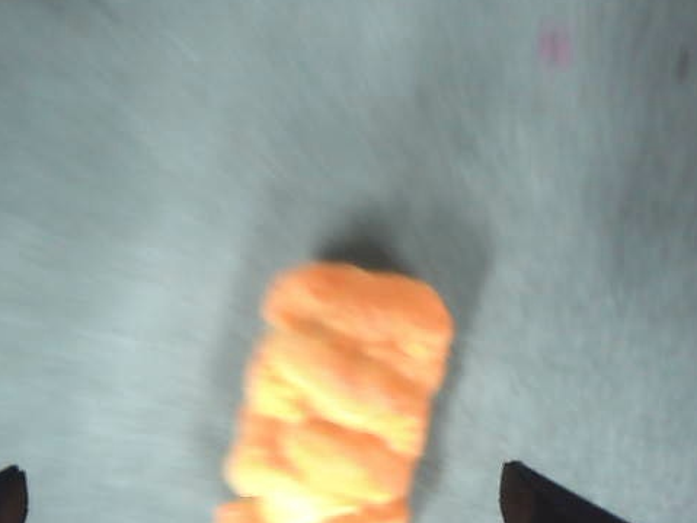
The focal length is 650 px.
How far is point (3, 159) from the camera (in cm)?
25.5
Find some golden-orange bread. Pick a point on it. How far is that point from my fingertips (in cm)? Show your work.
Where the fingertips would meet: at (268, 484), depth: about 12.3 cm
Golden-orange bread: at (344, 376), depth: about 18.7 cm
Forward = object depth - fingertip depth = 18.7 - 12.3 = 6.4 cm
Right of the fingertips: about 2.2 cm
Down from the fingertips: about -1.5 cm
Distance = sqrt(forward^2 + right^2 + down^2) = sqrt(6.4^2 + 2.2^2 + (-1.5)^2) = 6.9 cm
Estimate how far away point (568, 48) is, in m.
0.206
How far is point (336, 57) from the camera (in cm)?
22.3
